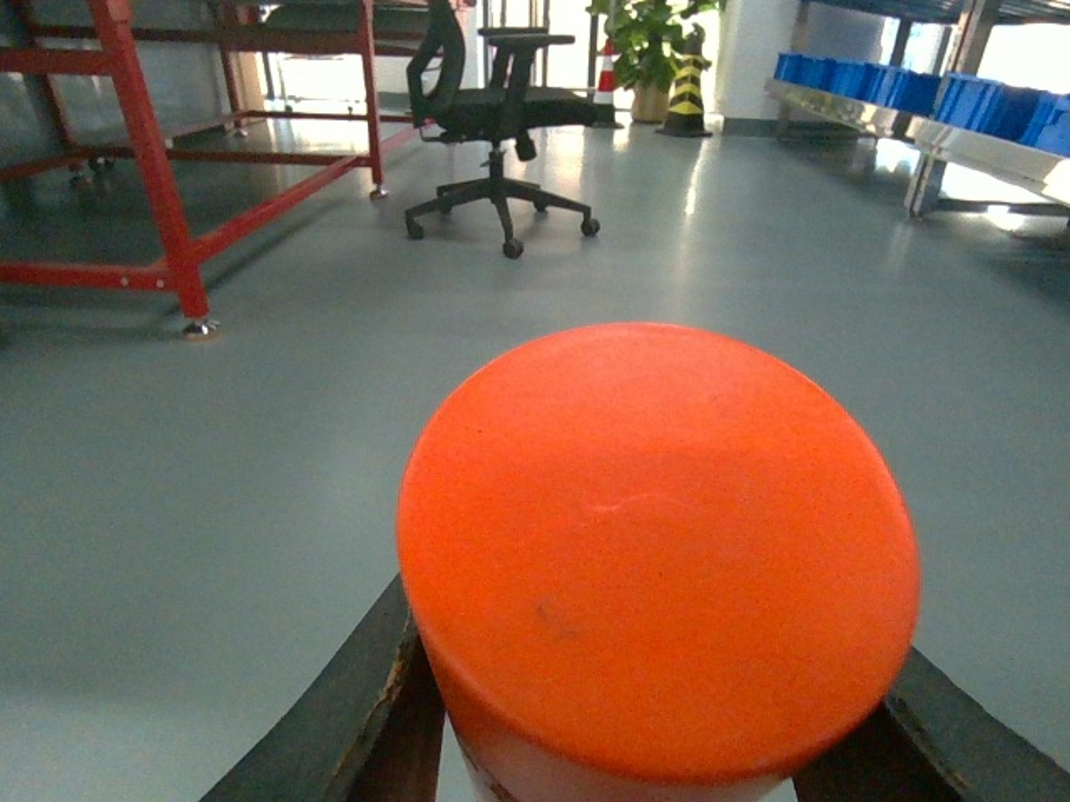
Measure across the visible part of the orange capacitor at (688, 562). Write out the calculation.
Real span ≈ 4.8 cm
Opposite edges: (400, 562), (917, 562)
Span in the image = 917 − 400 = 517 px
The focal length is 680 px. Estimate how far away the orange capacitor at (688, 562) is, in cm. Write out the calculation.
Distance = focal length × real span / span in the image = 680 × 4.8 / 517 = 6.3 cm
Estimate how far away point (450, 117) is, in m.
1.98
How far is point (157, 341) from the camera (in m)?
1.51
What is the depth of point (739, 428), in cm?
6.6
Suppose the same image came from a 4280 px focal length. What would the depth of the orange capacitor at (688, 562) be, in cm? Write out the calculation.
Distance = focal length × real span / span in the image = 4280 × 4.8 / 517 = 39.7 cm
